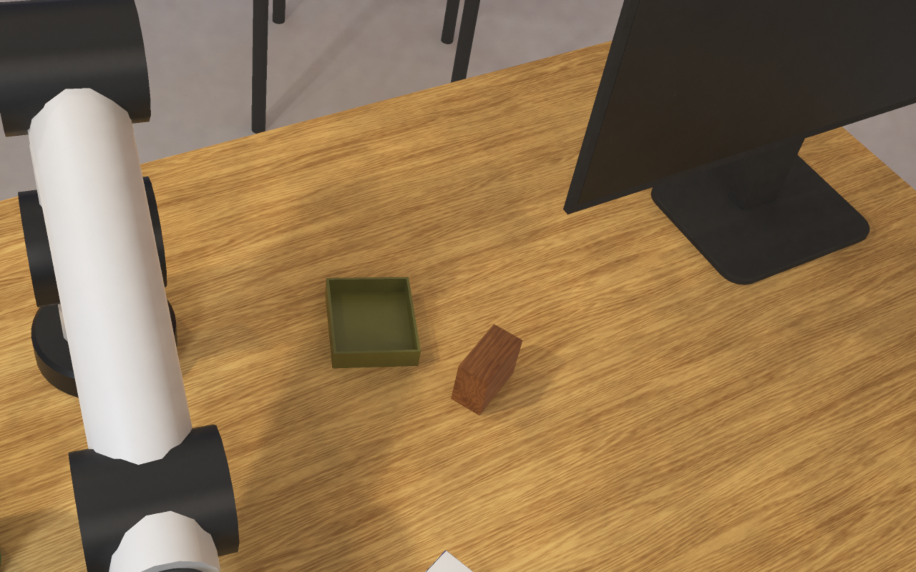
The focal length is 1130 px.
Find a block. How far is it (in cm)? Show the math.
Position in the image: (486, 369)
Edge pixels: (458, 403), (513, 334)
Size in the image = sqrt((513 - 458)^2 + (403 - 334)^2) = 88 px
Real size ≈ 8.2 cm
Distance = focal length * real size / size in the image = 1130 * 8.2 / 88 = 105.3 cm
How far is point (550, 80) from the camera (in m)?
1.428
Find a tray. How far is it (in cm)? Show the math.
Position in the image: (371, 322)
Edge pixels: (327, 324), (415, 320)
Size in the image = sqrt((415 - 327)^2 + (324 - 320)^2) = 88 px
Real size ≈ 8.6 cm
Distance = focal length * real size / size in the image = 1130 * 8.6 / 88 = 110.4 cm
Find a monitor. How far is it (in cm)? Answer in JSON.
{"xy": [738, 106], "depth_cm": 111.5}
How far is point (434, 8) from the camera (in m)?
2.652
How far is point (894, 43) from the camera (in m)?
1.185
